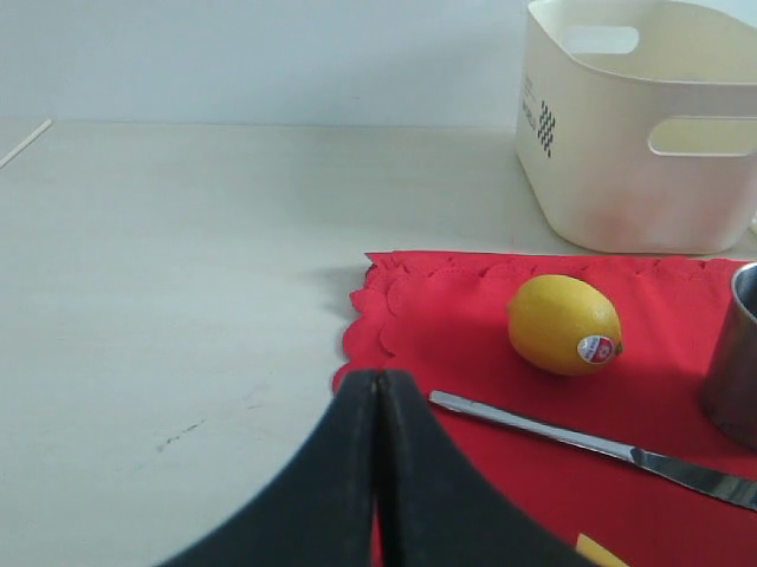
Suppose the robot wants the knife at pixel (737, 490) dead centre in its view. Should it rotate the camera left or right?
right
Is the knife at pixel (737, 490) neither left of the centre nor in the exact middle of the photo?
yes
